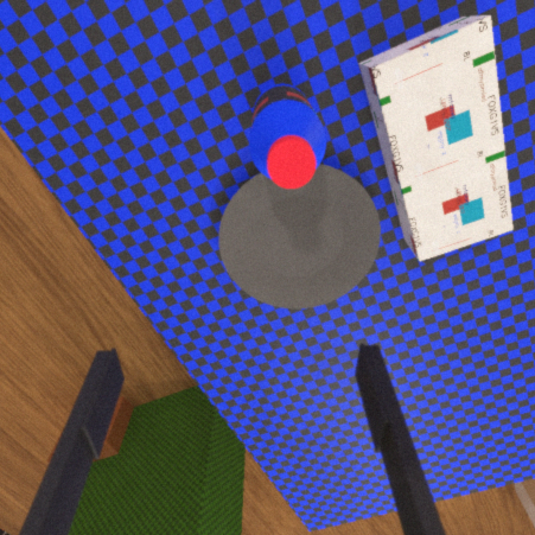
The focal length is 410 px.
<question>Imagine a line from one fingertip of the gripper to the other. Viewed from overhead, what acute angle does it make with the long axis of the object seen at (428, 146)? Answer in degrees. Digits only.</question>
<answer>68</answer>
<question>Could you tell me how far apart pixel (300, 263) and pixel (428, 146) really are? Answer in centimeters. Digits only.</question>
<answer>18.3</answer>
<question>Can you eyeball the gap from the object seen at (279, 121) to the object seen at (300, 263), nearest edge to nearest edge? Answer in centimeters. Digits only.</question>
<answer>1.4</answer>
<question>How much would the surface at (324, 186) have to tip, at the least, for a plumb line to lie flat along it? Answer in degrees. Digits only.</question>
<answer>72</answer>
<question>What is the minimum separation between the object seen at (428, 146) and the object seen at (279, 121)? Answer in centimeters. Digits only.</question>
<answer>5.3</answer>
